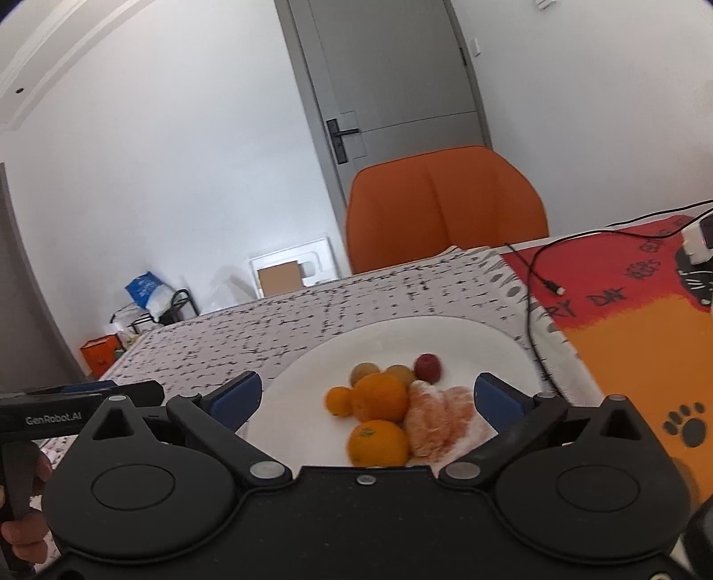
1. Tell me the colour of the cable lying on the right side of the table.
The cable is black.
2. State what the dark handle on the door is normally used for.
Opening and closing the door
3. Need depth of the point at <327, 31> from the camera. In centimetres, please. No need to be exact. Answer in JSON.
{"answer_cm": 130}
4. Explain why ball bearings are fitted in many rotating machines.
They reduce friction between moving parts so that shafts can turn smoothly.
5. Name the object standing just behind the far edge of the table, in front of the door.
An orange chair
